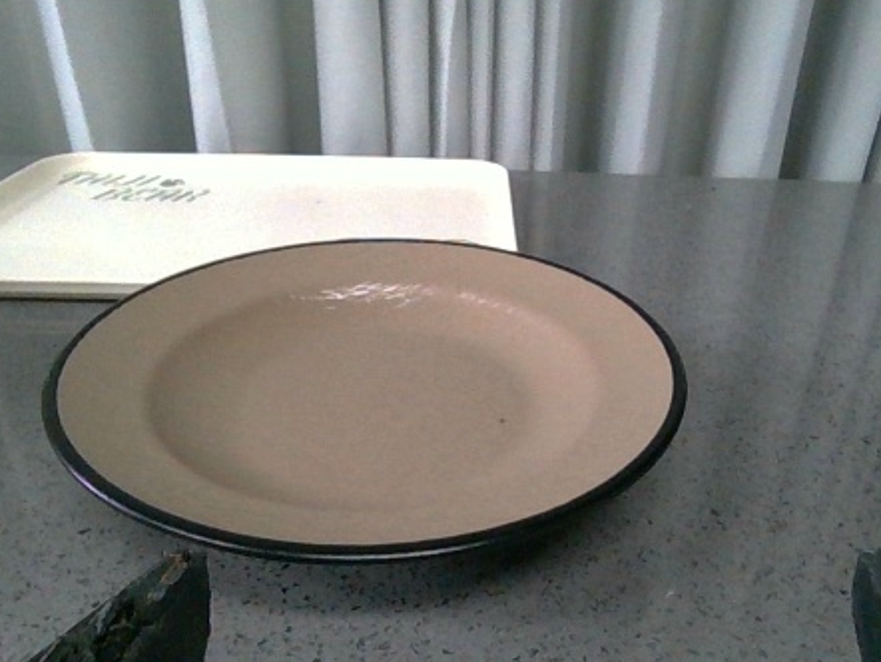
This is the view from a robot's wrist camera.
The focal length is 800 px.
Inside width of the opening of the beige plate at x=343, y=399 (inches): 8.0
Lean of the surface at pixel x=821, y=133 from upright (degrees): 3
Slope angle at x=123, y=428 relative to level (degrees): 26
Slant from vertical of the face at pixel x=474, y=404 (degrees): 81
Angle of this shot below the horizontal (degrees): 26
